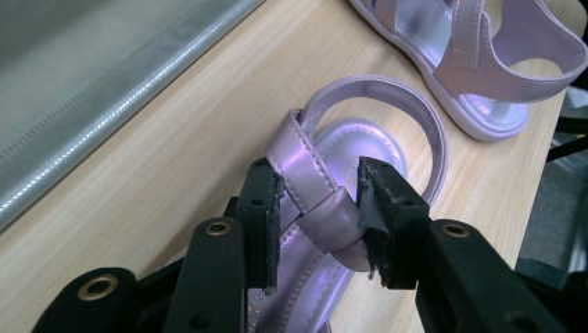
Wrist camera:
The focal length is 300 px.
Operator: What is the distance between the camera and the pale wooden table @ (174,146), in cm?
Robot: 15.4
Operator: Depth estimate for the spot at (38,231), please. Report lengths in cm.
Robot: 12.9
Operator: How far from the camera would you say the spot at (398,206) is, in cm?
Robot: 7.6
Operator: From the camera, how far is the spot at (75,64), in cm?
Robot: 15.5
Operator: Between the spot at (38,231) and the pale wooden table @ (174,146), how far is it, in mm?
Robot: 67
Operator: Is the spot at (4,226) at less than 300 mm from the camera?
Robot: Yes
